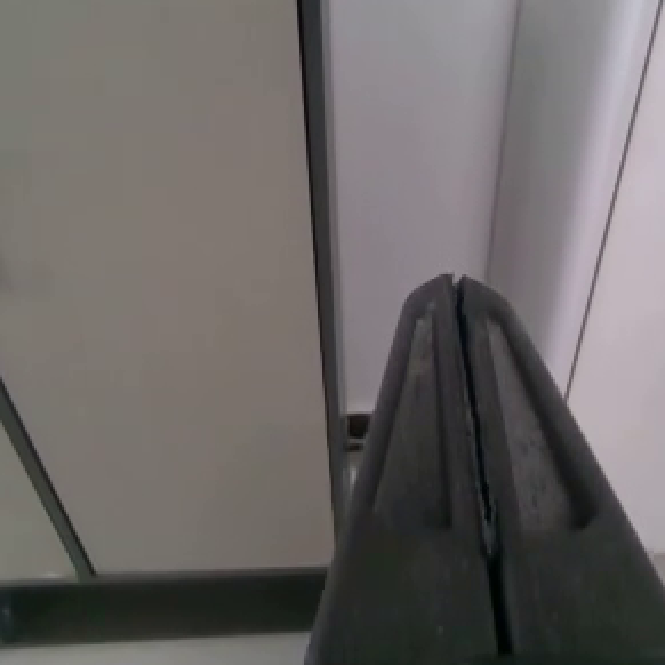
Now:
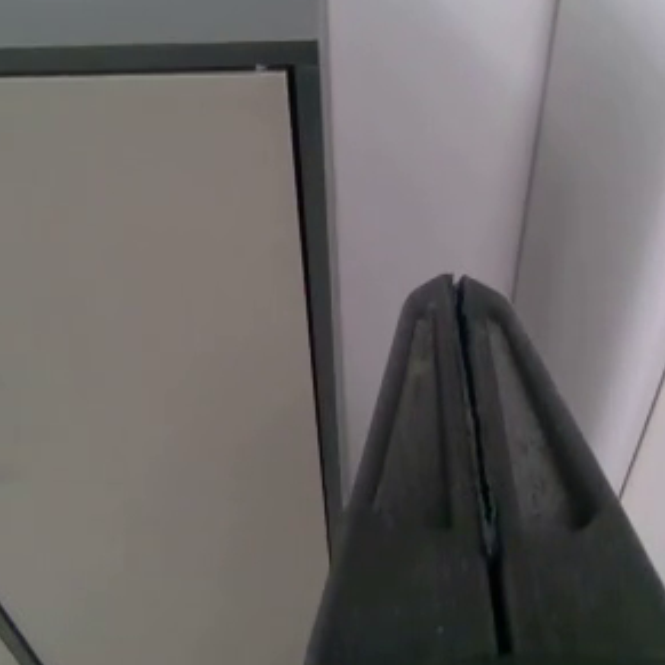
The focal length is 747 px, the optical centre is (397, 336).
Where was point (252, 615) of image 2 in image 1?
[253, 449]
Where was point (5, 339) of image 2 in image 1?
[44, 133]
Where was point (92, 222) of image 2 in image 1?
[123, 13]
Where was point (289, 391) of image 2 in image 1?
[288, 195]
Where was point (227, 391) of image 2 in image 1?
[234, 194]
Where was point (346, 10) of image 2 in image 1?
out of view
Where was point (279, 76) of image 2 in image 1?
out of view
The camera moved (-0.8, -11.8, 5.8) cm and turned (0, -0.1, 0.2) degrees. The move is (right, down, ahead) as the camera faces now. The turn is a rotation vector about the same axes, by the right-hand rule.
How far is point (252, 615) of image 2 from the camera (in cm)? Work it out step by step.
Same point in image 1: (253, 449)
Lens distortion: small
With the camera's turn undone = (253, 449) rotated by (0, 0.1, -0.2) degrees = (255, 449)
Parallax in y = 449 - 615 = -166 px
Pixels from centre = 449 - 336 = 113 px
Depth = (focal length * move down - pixels from centre * move ahead) / parallax = (747 * (-11.8) - 113 * 5.8) / (-166) = (-8814.6 - 655.4) / (-166) = -9470 / (-166) = 57.0 cm
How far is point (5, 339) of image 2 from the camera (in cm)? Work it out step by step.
Same point in image 1: (44, 133)
Lens distortion: small
With the camera's turn undone = (44, 133) rotated by (0, 0.1, -0.2) degrees = (45, 134)
Parallax in y = 134 - 339 = -205 px
Pixels from centre = 134 - 336 = -202 px
Depth = (focal length * move down - pixels from centre * move ahead) / parallax = (747 * (-11.8) - (-202) * 5.8) / (-205) = (-8814.6 - (-1171.6)) / (-205) = -7643 / (-205) = 37.3 cm
